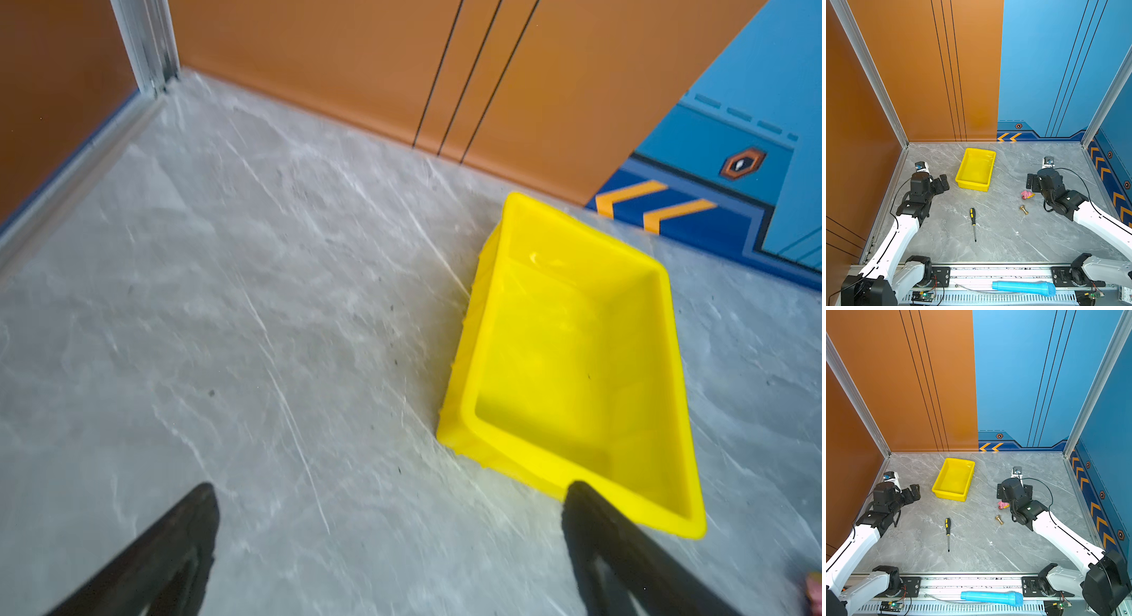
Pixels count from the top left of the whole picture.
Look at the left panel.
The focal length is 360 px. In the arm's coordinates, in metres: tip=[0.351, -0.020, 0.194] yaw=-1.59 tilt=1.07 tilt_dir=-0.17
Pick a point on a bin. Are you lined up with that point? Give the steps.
Bin: at (574, 373)
Where the gripper would land if lowered straight down: (321, 537)
Error right in the image ≈ 0.235 m
Error up in the image ≈ 0.130 m
Image right, in the arm's axes = (cos(yaw), sin(yaw)) = (cos(-1.59), sin(-1.59)) = (-0.019, -1.000)
Image up, in the arm's axes = (-sin(yaw), cos(yaw)) = (1.000, -0.019)
Move = error right × image right + error up × image up = 0.235 × (-0.019, -1.000) + 0.130 × (1.000, -0.019) = (0.126, -0.237) m
New position = tip + move = (0.351, -0.020) + (0.126, -0.237) = (0.477, -0.257) m
Distance to move = √(0.126² + (-0.237)²) = 0.268 m
Lined up (within 0.02 m)? 0.268 ≥ 0.02, so no
